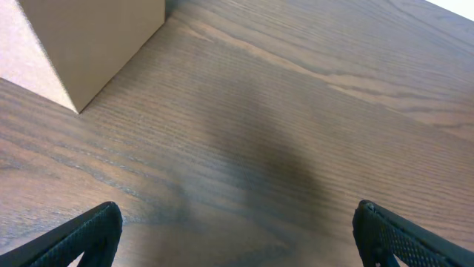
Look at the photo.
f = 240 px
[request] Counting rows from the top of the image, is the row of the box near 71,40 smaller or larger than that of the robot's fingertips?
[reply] Smaller.
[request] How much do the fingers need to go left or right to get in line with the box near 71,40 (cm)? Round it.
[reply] 10cm left.
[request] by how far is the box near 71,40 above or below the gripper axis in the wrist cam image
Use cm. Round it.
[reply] 6cm up.
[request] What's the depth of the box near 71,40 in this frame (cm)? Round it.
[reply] 14cm.
